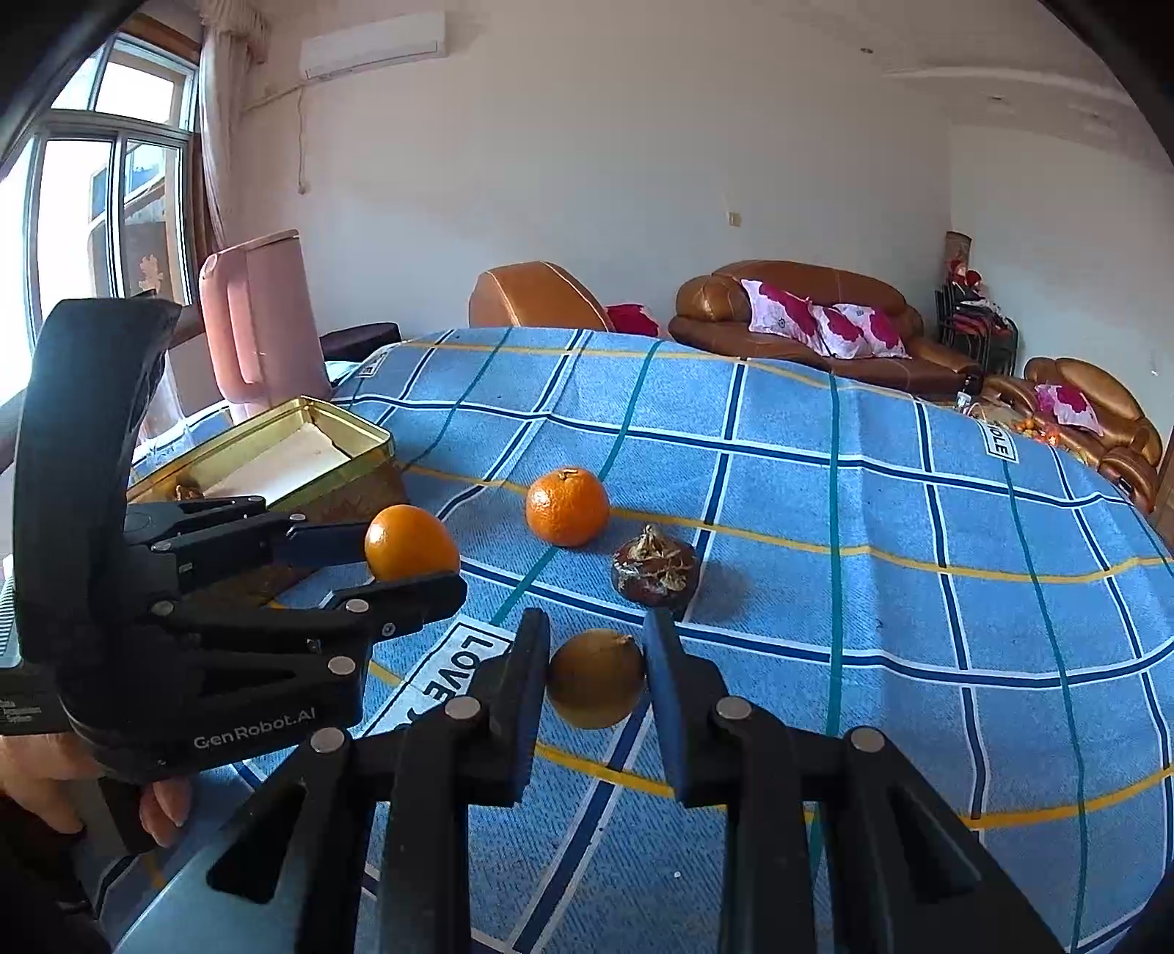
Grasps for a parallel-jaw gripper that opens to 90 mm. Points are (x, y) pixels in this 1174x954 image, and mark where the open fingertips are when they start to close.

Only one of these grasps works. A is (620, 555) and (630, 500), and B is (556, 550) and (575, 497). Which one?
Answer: B

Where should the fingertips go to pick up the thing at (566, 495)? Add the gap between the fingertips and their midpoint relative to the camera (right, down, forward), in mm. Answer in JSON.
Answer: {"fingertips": [[508, 511], [632, 528]], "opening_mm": 74, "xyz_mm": [-14, 8, 254]}

